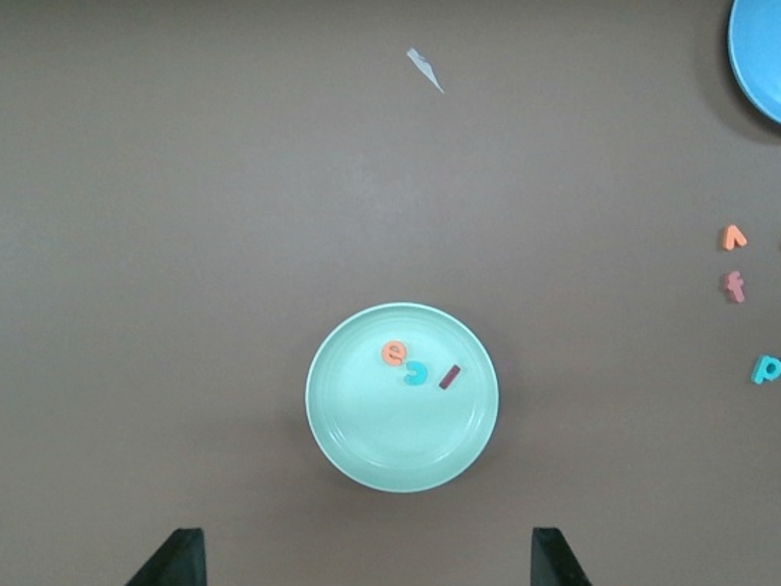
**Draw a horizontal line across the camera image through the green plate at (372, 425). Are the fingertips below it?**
yes

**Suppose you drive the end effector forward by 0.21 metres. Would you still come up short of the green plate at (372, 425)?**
yes

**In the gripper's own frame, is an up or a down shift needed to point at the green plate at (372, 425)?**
down

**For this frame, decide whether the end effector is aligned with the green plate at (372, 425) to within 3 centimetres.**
no

